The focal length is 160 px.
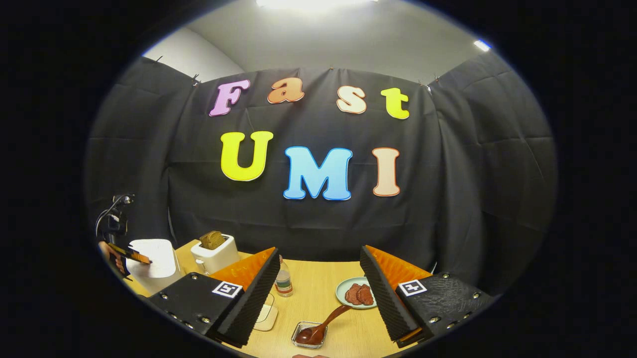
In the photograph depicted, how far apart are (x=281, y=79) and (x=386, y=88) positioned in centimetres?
73.7

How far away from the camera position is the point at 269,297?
1.358 feet

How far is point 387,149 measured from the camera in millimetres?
844

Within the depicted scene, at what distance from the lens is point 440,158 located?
0.803 metres

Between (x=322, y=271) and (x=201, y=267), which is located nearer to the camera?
(x=201, y=267)

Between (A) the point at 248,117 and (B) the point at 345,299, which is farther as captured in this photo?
(A) the point at 248,117

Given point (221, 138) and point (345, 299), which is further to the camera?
point (221, 138)

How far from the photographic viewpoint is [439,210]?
29.54 inches

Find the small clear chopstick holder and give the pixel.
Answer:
(301,331)

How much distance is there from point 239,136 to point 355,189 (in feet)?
2.410

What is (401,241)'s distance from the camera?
792mm

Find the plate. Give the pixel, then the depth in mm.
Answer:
[342,292], 450 mm

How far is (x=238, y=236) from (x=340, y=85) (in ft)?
4.103

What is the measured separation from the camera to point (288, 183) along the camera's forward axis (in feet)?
2.688

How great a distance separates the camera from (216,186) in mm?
794

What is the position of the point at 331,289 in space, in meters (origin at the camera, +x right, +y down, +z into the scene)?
(0.043, 0.469, 0.487)

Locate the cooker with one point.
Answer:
[155, 260]

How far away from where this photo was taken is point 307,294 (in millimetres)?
453

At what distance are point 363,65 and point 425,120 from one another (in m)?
1.087

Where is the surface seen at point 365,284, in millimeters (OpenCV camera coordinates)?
(176, 448, 482)
